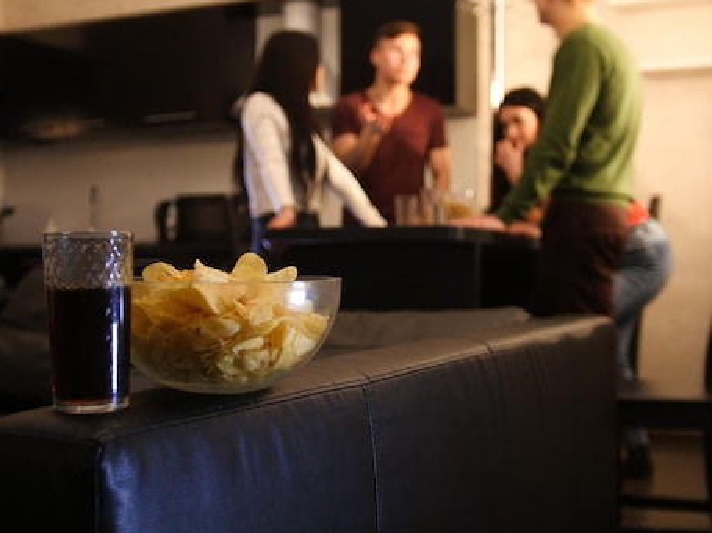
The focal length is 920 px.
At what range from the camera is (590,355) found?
1.79m

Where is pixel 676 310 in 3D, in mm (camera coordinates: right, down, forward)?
(1506, 206, 4304)

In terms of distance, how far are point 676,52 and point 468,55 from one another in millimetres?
975

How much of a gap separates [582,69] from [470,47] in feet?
7.85

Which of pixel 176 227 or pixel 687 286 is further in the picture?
pixel 176 227

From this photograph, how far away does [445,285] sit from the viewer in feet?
7.61

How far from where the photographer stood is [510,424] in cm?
136

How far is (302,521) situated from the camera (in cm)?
88

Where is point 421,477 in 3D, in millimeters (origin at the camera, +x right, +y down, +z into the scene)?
(78, 252, 1098)

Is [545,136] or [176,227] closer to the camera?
[545,136]

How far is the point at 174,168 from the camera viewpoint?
5.38 metres

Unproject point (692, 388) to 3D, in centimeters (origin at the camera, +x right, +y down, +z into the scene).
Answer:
(87, 31, 236)

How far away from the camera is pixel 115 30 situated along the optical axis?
520cm

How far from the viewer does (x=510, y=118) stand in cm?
365

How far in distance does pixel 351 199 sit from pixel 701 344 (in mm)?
2020

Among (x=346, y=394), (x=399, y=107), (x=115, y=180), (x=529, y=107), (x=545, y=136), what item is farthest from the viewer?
(x=115, y=180)

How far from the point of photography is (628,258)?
9.74ft

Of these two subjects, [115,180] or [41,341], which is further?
[115,180]

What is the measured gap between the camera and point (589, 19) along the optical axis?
92.7 inches

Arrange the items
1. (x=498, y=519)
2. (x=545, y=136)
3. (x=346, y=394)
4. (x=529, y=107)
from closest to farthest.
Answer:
(x=346, y=394) < (x=498, y=519) < (x=545, y=136) < (x=529, y=107)

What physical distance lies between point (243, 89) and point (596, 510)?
3.64 meters

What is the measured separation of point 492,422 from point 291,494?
1.67 feet

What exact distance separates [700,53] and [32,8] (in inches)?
156
